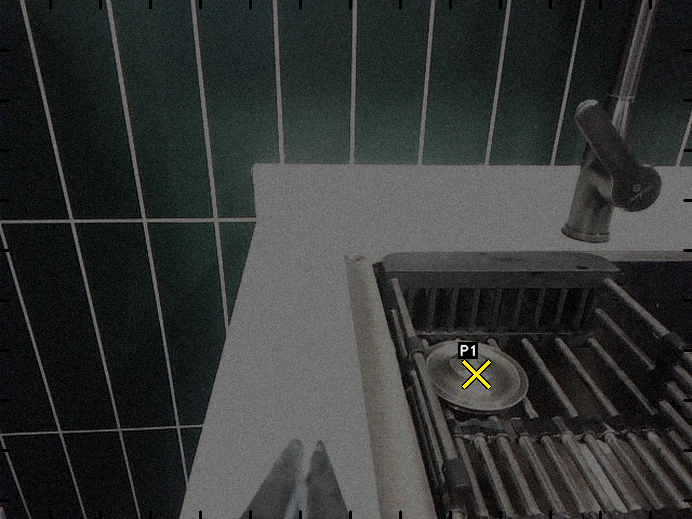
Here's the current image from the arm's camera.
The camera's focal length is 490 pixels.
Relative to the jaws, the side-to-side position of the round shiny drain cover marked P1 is 10.2 centimeters right.
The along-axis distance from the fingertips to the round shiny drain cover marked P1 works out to 23.0 centimeters.
